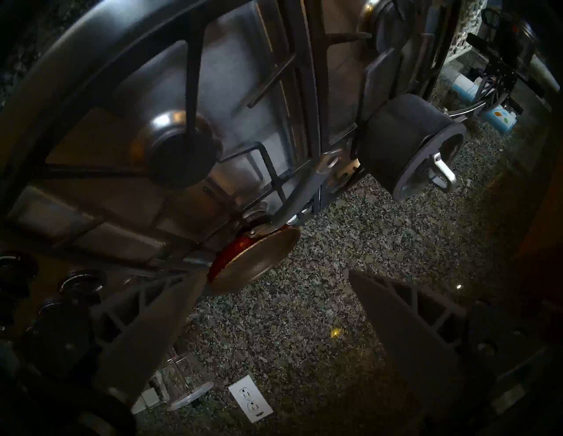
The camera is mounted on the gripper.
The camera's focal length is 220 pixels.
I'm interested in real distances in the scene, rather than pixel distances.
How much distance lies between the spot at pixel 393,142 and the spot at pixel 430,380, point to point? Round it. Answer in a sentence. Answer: Measured point to point, the spot at pixel 393,142 and the spot at pixel 430,380 are 13 inches apart.
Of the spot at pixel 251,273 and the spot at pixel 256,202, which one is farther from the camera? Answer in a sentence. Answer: From the camera's viewpoint, the farther of the spot at pixel 256,202 and the spot at pixel 251,273 is the spot at pixel 251,273.
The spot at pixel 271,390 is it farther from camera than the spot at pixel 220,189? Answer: Yes.
